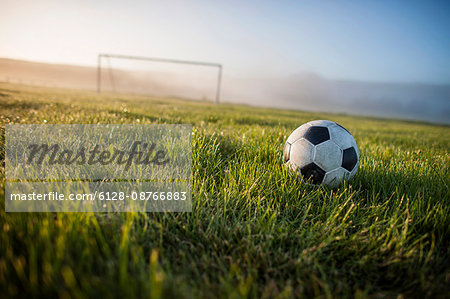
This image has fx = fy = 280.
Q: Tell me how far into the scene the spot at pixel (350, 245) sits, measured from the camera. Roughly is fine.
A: 58cm.
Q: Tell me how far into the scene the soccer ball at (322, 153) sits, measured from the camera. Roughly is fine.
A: 80cm.
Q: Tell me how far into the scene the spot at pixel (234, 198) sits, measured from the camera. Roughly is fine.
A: 68cm.
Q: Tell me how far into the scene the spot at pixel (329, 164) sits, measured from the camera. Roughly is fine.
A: 79cm.
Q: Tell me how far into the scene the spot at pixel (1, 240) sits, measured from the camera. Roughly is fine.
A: 47cm.
